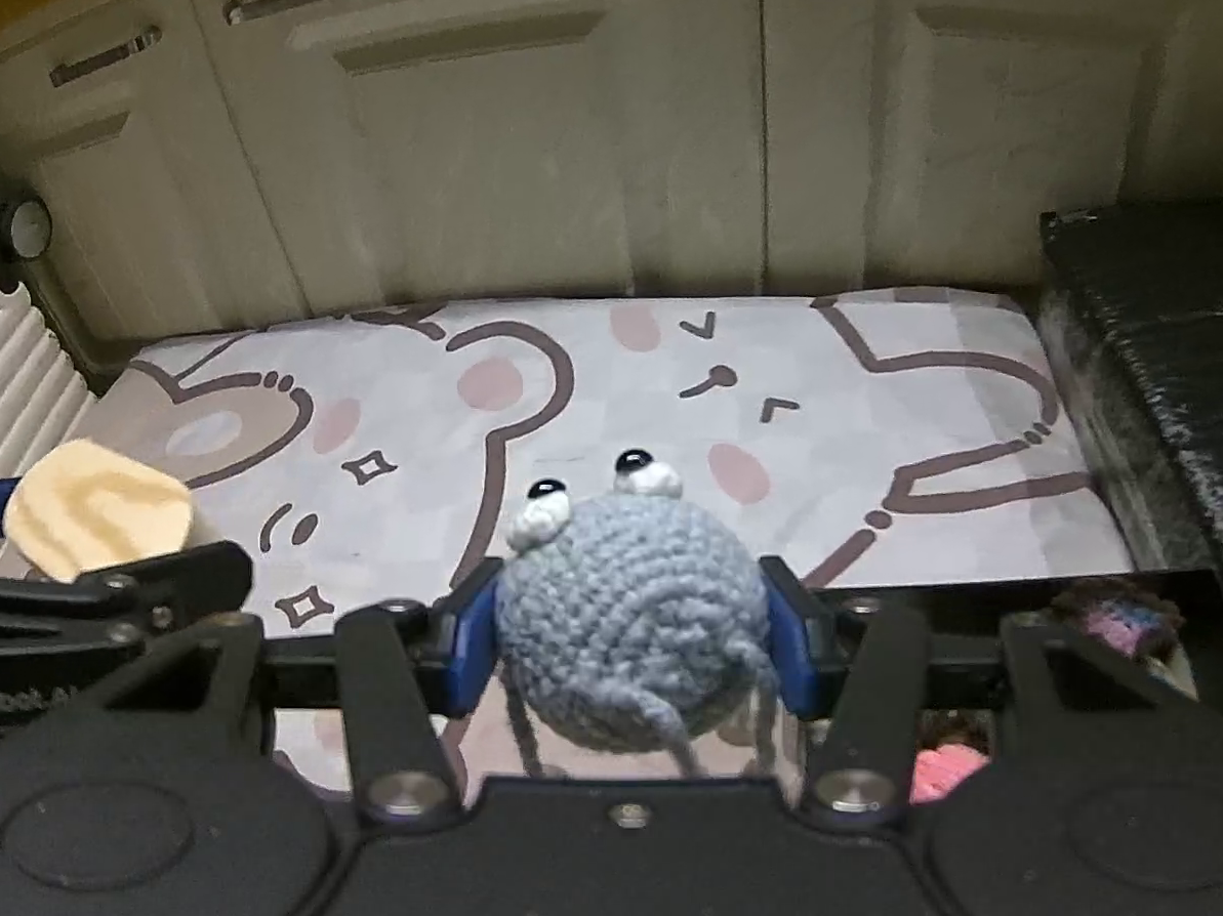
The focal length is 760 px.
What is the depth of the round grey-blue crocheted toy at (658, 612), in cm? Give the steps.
Actual size ≈ 4.2 cm
Edges: (496, 630), (768, 601)
Size in pixels = sqrt((768 - 496)^2 + (630 - 601)^2) = 274 px
Distance = focal length * actual size / size in pixels = 760 * 4.2 / 274 = 11.6 cm
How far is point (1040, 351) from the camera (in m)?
0.461
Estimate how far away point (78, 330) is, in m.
0.564
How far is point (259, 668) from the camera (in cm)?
7.7
